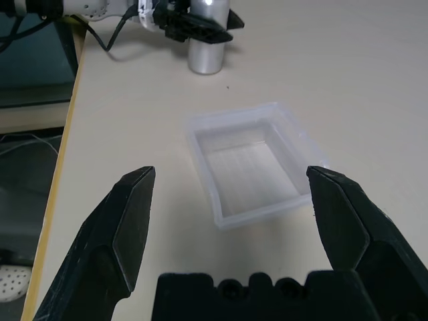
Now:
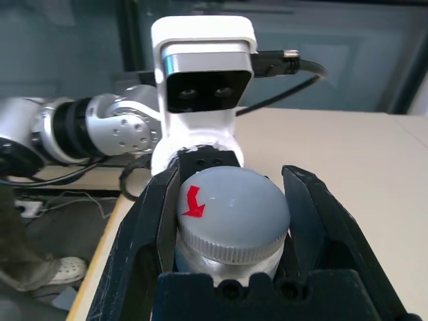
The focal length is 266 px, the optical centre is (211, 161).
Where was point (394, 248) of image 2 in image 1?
[329, 73]
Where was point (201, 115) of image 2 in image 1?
out of view
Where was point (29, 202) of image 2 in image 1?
out of view
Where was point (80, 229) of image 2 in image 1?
[36, 169]
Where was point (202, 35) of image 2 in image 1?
out of view
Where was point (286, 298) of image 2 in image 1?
on the gripper
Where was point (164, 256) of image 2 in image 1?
on the gripper
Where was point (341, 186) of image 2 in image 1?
[284, 42]
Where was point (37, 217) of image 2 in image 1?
out of view
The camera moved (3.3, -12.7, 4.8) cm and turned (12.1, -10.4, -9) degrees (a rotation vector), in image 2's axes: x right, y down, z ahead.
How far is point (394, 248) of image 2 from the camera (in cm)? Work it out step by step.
Same point in image 1: (329, 73)
Lens distortion: small
With the camera's turn undone = (329, 73) rotated by (-12.1, 10.4, 9) degrees = (395, 150)
Shift in y = 150 - 248 = -98 px
Pixels from centre = 150 - 161 = -11 px
Depth = (focal length * move down - pixels from centre * move ahead) / shift = (266 * (-12.7) - (-11) * 4.8) / (-98) = (-3378.2 - (-52.8)) / (-98) = -3325.4 / (-98) = 33.9 cm
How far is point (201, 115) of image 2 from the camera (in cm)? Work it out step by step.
Same point in image 1: out of view, so can't triangulate
Depth ≈ 18.4 cm
